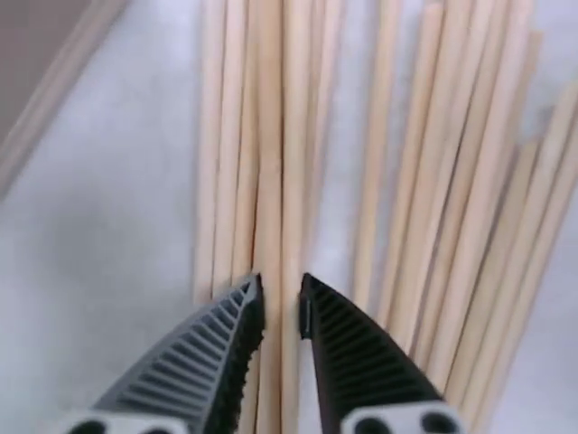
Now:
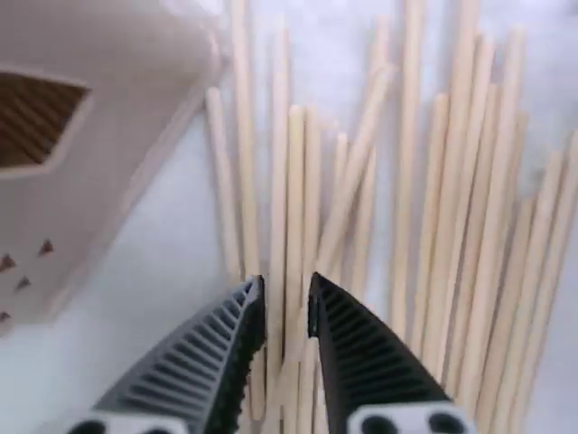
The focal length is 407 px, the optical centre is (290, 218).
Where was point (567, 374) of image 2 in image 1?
[552, 362]
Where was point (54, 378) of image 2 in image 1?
out of view
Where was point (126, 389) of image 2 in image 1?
on the gripper
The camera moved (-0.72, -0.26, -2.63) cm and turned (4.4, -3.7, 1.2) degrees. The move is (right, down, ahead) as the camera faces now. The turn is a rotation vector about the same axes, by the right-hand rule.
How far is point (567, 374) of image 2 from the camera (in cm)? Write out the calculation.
In image 1: (552, 362)
Lens distortion: small
Without the rotation = (552, 362) rotated by (-4.4, 3.7, -1.2) degrees = (604, 400)
Disparity in x = 604 - 567 = 37 px
Pixels from centre = 604 - 290 = 314 px
Depth = (focal length * move right - pixels from centre * move ahead) / disparity = (407 * (-0.72) - 314 * (-2.63)) / 37 = (-293.04 - (-825.82)) / 37 = 532.78 / 37 = 14.4 cm
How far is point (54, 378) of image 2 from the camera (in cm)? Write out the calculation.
In image 1: out of view, so can't triangulate
Depth by eye ≈ 18.6 cm
